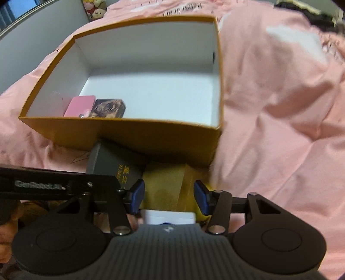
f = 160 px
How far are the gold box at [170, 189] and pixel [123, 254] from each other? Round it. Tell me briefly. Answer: Somewhere around 13 centimetres.
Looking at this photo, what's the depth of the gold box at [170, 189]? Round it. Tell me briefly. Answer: About 17 centimetres.
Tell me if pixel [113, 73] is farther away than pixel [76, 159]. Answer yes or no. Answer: Yes.
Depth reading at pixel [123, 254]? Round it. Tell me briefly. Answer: Around 4 centimetres.
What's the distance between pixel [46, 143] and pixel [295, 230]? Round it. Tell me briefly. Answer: 38 centimetres
